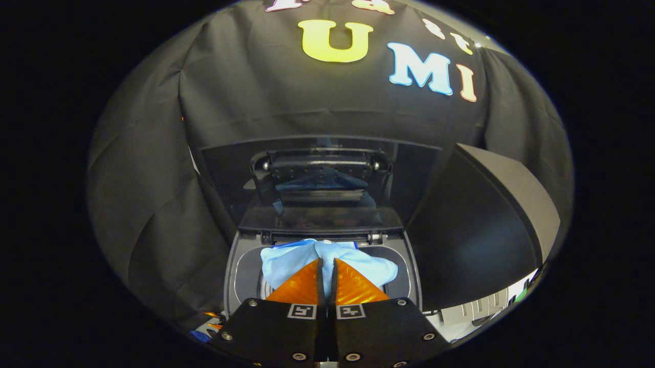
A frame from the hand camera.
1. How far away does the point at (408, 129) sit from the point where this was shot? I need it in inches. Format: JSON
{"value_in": 26.1}
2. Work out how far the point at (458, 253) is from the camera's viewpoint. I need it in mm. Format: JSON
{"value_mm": 222}
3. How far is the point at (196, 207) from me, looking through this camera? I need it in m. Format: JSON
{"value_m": 0.515}
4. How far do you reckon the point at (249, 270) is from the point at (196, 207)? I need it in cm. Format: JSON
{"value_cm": 43.6}
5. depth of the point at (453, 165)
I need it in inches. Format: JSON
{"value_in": 10.2}
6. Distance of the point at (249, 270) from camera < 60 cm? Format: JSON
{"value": true}
